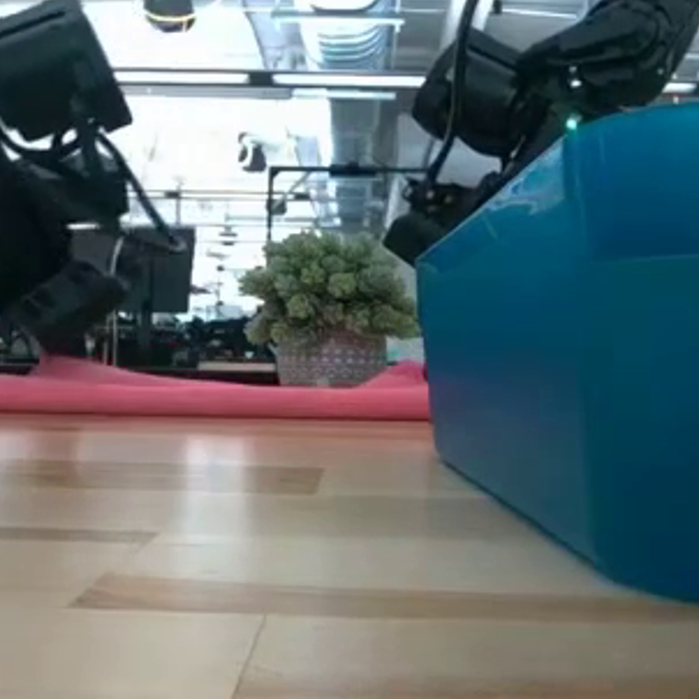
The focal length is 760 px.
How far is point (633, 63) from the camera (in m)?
0.462
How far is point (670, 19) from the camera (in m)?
0.453
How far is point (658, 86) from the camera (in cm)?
49.6
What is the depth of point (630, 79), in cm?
46.4
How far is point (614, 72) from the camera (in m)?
0.465
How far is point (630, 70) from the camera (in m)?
0.462
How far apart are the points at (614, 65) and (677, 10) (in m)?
0.046
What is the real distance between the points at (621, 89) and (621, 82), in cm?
1.2
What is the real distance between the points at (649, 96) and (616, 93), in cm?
2.8
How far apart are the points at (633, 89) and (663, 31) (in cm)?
3.9
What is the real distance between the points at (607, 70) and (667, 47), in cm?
3.6
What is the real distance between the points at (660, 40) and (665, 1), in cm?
2.4
